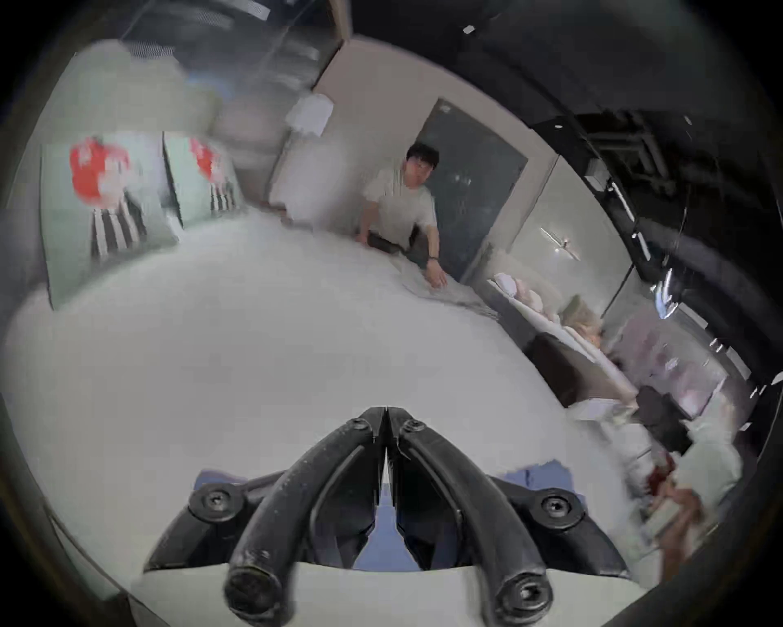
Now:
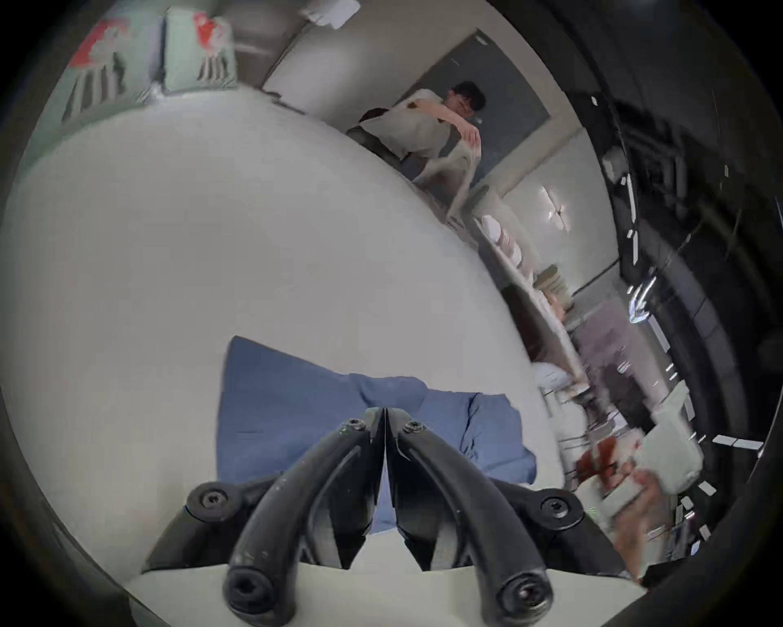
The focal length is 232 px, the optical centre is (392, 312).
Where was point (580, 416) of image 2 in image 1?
[642, 433]
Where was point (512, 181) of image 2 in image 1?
[512, 232]
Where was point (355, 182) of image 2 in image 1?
[372, 299]
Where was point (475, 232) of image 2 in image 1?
[490, 293]
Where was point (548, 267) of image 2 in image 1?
[571, 300]
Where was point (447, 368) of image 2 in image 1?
[479, 456]
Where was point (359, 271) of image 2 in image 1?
[392, 395]
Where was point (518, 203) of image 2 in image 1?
[524, 252]
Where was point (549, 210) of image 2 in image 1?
[555, 247]
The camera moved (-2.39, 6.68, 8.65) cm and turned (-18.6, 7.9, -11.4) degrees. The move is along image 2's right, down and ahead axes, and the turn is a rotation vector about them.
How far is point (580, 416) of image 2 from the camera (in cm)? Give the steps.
In image 1: (642, 433)
Lens distortion: too large to triangulate
Depth by eye ≈ 278.4 cm
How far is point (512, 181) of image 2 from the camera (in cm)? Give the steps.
In image 1: (512, 232)
Lens distortion: too large to triangulate
Depth by eye ≈ 255.7 cm
